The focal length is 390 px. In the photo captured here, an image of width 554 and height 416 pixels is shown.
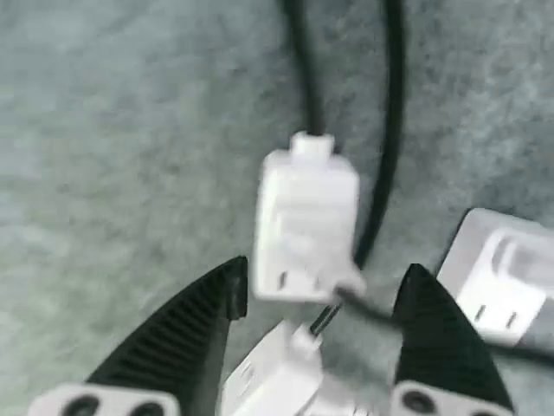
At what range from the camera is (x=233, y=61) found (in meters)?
0.131

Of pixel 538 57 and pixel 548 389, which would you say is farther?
pixel 548 389

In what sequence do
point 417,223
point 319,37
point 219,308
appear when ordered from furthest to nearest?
point 417,223
point 319,37
point 219,308

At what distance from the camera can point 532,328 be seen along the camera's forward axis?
17.5 cm

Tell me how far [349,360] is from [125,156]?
13.5cm

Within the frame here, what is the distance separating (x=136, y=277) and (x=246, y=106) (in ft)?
0.289

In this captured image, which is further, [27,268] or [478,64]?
[27,268]

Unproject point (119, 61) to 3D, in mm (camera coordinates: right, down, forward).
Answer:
(-51, -47, 132)

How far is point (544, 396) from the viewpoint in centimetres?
19.2

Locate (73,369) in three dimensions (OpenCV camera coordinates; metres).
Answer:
(-0.098, 0.082, 0.194)

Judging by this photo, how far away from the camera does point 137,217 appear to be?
0.513 feet

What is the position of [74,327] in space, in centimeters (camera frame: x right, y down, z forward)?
(-9.1, 5.7, 18.2)

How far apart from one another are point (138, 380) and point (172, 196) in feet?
0.269

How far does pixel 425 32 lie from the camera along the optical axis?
0.417 feet

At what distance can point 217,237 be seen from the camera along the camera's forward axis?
6.30 inches

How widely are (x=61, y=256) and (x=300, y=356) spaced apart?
10.8 centimetres

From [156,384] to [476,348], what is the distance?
70mm

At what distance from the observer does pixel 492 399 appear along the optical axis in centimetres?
7.6

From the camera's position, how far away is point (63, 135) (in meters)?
0.143

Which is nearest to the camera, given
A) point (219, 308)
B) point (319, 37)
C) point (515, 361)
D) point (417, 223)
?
point (219, 308)

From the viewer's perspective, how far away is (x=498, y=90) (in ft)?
0.441
